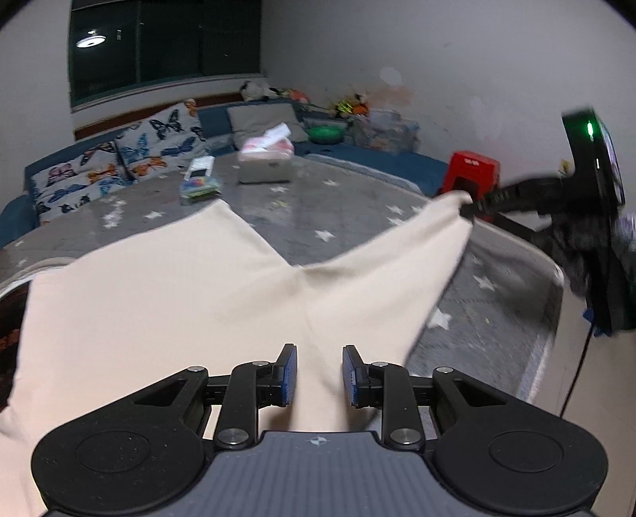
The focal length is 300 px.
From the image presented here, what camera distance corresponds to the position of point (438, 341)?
0.203 metres

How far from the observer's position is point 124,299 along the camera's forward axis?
22.1cm

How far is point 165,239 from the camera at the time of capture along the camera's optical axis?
29.8cm

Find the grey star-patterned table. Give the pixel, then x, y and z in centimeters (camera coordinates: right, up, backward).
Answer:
[357,222], at (4.6, 6.9, -35.0)

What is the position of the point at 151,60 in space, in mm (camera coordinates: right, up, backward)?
(-1536, 1998, -1797)

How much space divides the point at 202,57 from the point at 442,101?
2.276m

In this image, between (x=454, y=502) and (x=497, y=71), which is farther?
(x=497, y=71)

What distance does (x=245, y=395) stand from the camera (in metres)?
0.080

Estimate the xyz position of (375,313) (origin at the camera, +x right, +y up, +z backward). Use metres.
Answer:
(0.041, -0.024, -0.213)

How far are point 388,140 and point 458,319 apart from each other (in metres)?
1.918

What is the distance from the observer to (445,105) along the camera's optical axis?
1.635 metres

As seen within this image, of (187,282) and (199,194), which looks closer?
(187,282)

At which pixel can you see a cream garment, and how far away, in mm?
[158,286], 236 mm

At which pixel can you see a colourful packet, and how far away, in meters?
[198, 184], 0.412 meters

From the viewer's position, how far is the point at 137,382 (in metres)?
0.158

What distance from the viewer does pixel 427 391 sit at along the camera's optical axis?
9.3 centimetres

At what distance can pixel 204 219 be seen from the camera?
0.331 meters

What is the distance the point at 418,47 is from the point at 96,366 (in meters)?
2.332

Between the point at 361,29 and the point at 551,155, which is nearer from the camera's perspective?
the point at 551,155

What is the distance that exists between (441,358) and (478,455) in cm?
15.4

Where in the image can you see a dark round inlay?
(8, 318)

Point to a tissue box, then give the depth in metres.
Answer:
[266,163], 0.439 metres
